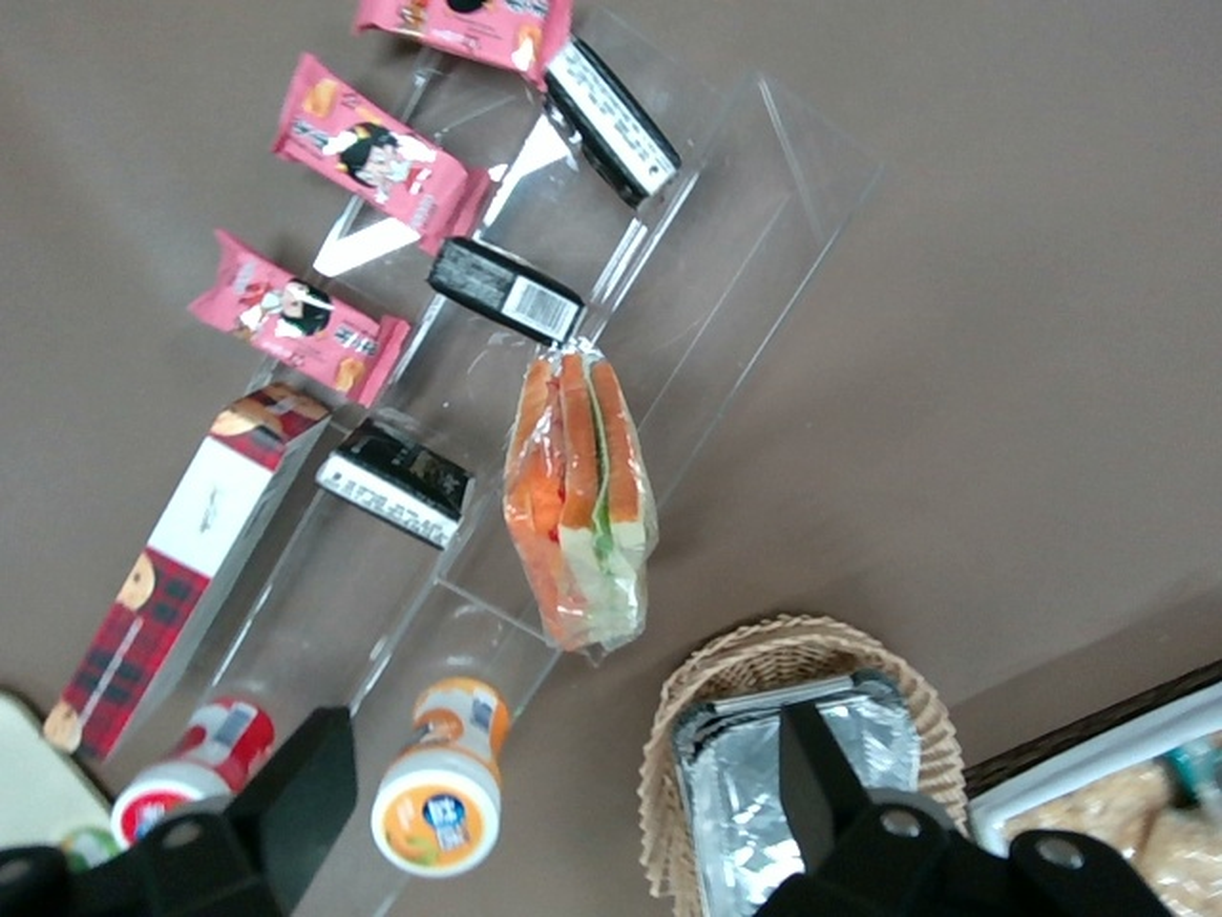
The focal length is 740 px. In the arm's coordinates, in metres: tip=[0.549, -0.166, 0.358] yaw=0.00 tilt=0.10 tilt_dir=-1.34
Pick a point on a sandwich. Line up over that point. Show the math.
Sandwich: pixel (579, 493)
Spot straight below the gripper: (586, 533)
Gap right in the image ≈ -0.002 m
Gap up in the image ≈ 0.012 m
Image right, in the arm's axes = (cos(yaw), sin(yaw)) = (cos(0.00), sin(0.00)) = (1.000, 0.000)
Image up, in the arm's axes = (-sin(yaw), cos(yaw)) = (0.000, 1.000)
Move = gap right · image right + gap up · image up = -0.002 · (1.000, 0.000) + 0.012 · (0.000, 1.000) = (-0.002, 0.012) m
Target = tip + move = (0.549, -0.166) + (-0.002, 0.012) = (0.547, -0.154) m
Length of the move = √((-0.002)² + 0.012²) = 0.012 m
Lined up to begin with (within 0.02 m)? 0.012 < 0.02, so yes
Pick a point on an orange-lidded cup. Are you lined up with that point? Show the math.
Orange-lidded cup: pixel (442, 805)
Spot straight below the gripper: (586, 533)
Gap right in the image ≈ -0.067 m
Gap up in the image ≈ -0.131 m
Image right, in the arm's axes = (cos(yaw), sin(yaw)) = (cos(0.00), sin(0.00)) = (1.000, 0.000)
Image up, in the arm's axes = (-sin(yaw), cos(yaw)) = (0.000, 1.000)
Move = gap right · image right + gap up · image up = -0.067 · (1.000, 0.000) + (-0.131) · (0.000, 1.000) = (-0.067, -0.131) m
Target = tip + move = (0.549, -0.166) + (-0.067, -0.131) = (0.482, -0.297) m
Length of the move = √((-0.067)² + (-0.131)²) = 0.147 m
Lined up (within 0.02 m)? 0.147 ≥ 0.02, so no
